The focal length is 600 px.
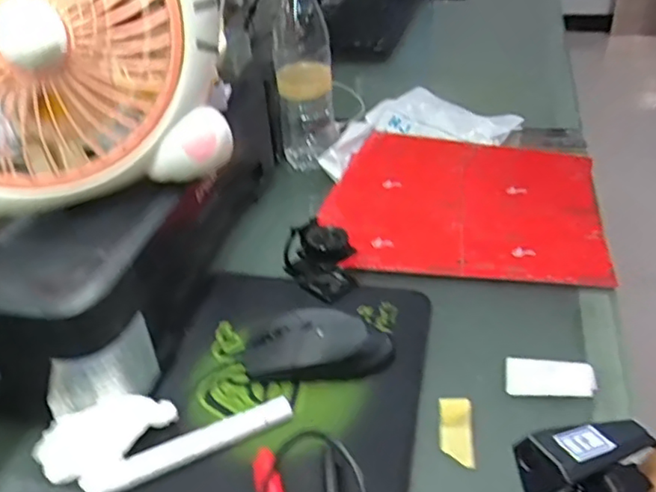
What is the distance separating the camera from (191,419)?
0.430 meters

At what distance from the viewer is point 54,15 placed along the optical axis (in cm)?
34.5

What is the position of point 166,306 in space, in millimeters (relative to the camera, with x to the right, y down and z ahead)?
(-127, 47, 464)

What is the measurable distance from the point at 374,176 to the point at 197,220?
0.242 metres

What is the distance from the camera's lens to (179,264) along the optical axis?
0.487 m

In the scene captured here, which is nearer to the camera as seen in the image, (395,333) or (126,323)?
(126,323)

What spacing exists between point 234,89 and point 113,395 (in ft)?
1.106

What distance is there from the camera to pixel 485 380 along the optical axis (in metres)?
0.442

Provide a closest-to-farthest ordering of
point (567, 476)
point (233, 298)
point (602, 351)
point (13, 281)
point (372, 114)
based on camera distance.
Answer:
point (567, 476), point (13, 281), point (602, 351), point (233, 298), point (372, 114)

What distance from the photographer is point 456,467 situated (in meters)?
0.389

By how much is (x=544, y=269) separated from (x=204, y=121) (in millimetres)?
324

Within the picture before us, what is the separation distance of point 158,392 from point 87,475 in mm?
77

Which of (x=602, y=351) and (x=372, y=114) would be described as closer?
(x=602, y=351)

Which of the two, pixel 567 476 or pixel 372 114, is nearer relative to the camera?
pixel 567 476

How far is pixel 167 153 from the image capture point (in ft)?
1.438

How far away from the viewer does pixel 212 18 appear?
1.384 feet

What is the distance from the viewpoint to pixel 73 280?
0.377 m

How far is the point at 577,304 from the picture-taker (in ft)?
1.657

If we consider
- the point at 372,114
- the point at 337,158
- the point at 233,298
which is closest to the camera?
the point at 233,298

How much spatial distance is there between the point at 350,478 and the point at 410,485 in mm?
40

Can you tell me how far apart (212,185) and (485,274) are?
256 millimetres

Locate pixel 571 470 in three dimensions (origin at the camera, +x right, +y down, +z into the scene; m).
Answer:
(0.117, 0.108, 0.290)

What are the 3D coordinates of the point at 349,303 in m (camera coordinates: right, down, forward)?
(0.019, 0.050, 0.520)
